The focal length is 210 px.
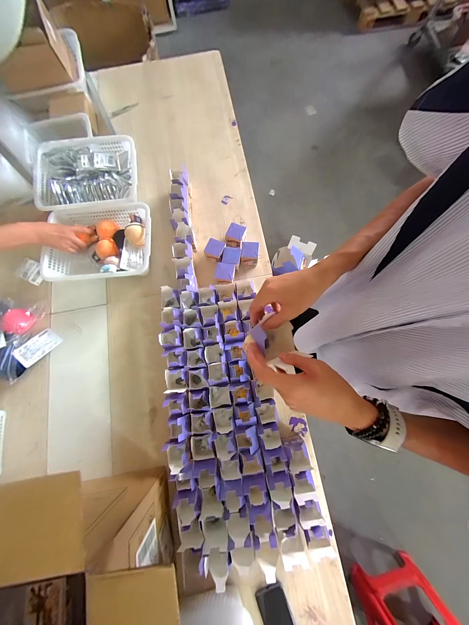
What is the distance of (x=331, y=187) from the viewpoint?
6.170 feet

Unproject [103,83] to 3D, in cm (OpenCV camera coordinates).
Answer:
(-65.5, -114.7, 106.8)

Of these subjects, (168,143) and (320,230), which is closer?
(168,143)

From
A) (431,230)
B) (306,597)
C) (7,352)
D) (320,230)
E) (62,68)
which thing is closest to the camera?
(431,230)

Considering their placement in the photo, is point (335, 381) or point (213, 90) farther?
point (213, 90)

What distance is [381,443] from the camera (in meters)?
0.263

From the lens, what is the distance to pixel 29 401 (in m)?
0.707

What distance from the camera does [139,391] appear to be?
0.687 meters

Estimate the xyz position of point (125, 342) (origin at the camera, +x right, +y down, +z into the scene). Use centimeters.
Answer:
(-36.9, 10.3, 72.4)

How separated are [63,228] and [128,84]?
0.912m

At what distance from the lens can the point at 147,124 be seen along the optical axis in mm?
893

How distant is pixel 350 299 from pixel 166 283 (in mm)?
597

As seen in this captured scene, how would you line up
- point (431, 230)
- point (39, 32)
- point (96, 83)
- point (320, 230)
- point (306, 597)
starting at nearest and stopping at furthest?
point (431, 230)
point (306, 597)
point (39, 32)
point (96, 83)
point (320, 230)

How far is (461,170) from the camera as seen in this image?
0.692 ft

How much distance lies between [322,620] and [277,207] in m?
2.101

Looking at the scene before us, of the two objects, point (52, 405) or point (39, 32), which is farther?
point (39, 32)

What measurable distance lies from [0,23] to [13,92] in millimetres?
221

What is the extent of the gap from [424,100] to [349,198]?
1.931 metres

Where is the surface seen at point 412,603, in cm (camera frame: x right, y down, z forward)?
(99.7, 163.6, 119.8)

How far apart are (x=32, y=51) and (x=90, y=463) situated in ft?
4.765

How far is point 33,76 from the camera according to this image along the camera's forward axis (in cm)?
84.8

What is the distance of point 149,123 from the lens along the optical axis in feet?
2.950

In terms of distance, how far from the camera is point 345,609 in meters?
0.545
